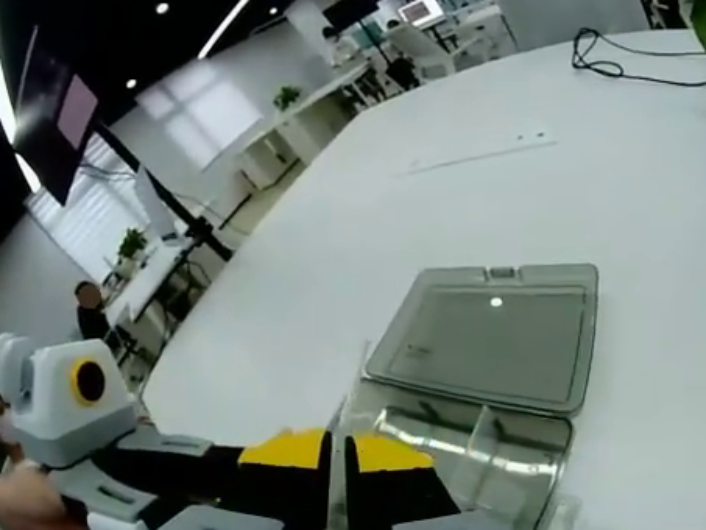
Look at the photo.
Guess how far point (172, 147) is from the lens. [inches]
166.8 inches, roughly.
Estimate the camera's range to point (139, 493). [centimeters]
It's roughly 9.6 centimeters from the lens.
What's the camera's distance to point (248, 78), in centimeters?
488.8 centimeters from the camera.
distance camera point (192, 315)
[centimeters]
Maybe 70.8 centimeters.
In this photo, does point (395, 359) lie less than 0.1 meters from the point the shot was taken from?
no
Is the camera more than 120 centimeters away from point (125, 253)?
yes
